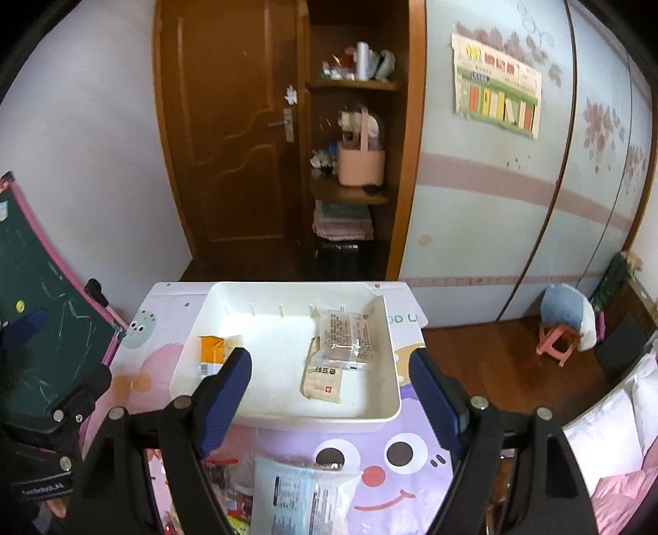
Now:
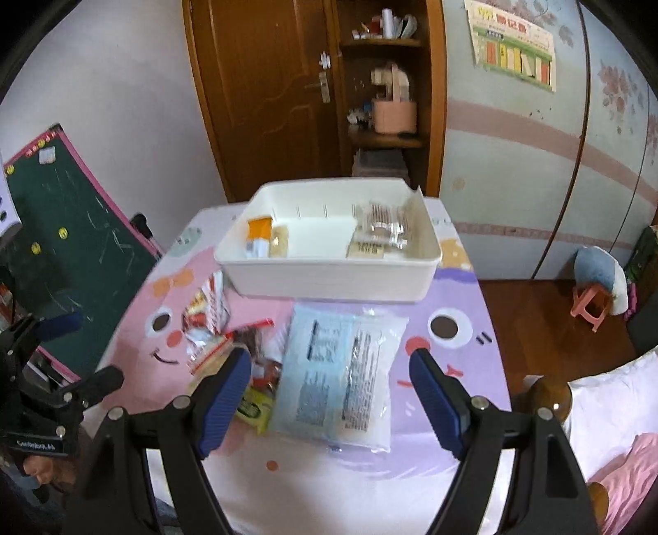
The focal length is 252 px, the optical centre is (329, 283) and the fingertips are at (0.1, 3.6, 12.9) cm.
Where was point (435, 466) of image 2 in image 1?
out of view
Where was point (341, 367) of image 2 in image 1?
[303, 513]
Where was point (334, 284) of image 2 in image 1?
[292, 426]
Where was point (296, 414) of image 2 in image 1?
out of view
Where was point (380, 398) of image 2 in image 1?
[339, 532]
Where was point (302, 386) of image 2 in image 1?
[272, 525]
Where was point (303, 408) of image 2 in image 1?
out of view
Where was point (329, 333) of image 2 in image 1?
[290, 486]
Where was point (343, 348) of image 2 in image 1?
[303, 499]
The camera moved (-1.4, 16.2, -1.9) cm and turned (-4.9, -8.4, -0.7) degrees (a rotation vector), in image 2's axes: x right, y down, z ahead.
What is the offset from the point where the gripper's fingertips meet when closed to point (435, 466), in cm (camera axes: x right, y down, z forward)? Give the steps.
Match in image 1: out of view, so can't triangulate
Depth by eye ≈ 19.4 cm
Right of the camera ≈ 11.0 cm
Down from the camera ≈ 19.0 cm
Offset = (right, down, depth) − fingertips = (11.0, 19.0, 19.4) − (0.1, 3.6, 12.9) = (10.9, 15.4, 6.5) cm
Between the fingers? no
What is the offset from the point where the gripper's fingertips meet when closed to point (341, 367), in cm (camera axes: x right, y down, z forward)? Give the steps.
Match in image 1: (303, 513)
Lens distortion: too large to triangulate
Depth by eye ≈ 23.9 cm
Right of the camera ≈ 1.1 cm
Down from the camera ≈ 8.3 cm
Offset = (right, down, depth) − fingertips = (1.1, 8.3, 23.9) − (0.1, 3.6, 12.9) = (1.0, 4.7, 11.0) cm
Between the fingers? no
